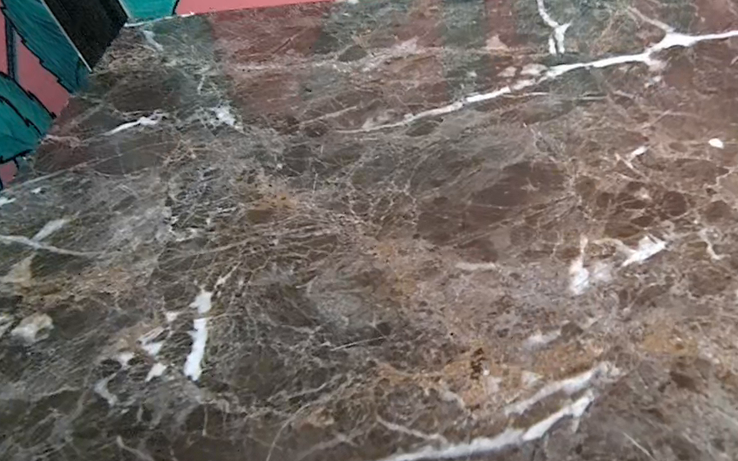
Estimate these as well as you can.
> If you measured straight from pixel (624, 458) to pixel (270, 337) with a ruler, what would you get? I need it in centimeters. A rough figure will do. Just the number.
14
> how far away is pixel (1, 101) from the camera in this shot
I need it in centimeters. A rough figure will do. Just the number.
42
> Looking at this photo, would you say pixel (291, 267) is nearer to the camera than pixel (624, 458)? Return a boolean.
false
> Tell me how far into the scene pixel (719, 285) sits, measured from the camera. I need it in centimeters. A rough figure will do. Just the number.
19
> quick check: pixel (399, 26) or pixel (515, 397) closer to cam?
pixel (515, 397)
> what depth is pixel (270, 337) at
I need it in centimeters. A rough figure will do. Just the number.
23
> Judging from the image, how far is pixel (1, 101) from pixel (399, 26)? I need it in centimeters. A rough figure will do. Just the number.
25
